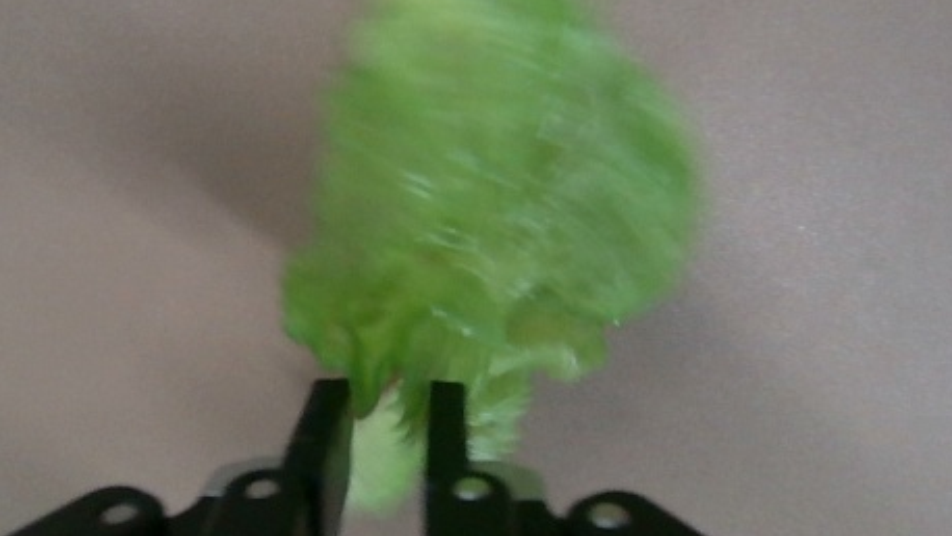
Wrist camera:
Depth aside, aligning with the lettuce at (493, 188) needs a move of 0.023 m to the right and 0.054 m up.
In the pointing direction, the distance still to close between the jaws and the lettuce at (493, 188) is 0.015 m.
